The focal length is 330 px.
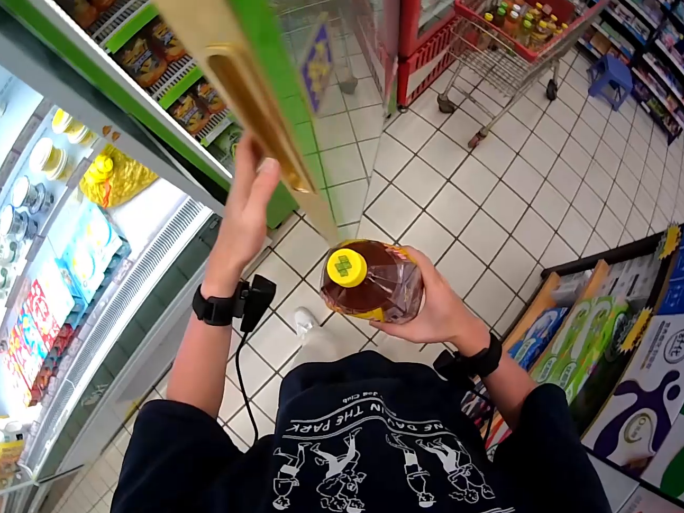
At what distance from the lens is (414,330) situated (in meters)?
0.384

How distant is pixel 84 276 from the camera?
82.5 cm

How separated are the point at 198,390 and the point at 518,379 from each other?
1.345 feet

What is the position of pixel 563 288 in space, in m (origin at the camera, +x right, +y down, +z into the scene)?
(0.967, 0.146, 1.188)

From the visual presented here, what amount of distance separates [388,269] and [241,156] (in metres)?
0.192

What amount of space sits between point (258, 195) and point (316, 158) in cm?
129.0

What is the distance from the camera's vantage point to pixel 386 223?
1521mm

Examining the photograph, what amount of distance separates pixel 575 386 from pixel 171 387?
93.5 centimetres

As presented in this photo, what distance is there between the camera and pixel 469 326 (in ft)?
1.259

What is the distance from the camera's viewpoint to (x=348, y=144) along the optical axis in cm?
157.3

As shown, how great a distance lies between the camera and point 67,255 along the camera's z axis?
32.75 inches

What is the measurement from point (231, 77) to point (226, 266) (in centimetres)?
18.0

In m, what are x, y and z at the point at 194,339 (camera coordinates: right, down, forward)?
(-0.162, 0.093, 0.329)

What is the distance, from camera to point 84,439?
3.180 ft

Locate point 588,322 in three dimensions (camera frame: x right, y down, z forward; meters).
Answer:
(0.755, 0.205, 0.775)

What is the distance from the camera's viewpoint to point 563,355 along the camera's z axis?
0.787 m

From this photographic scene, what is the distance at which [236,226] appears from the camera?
0.299m
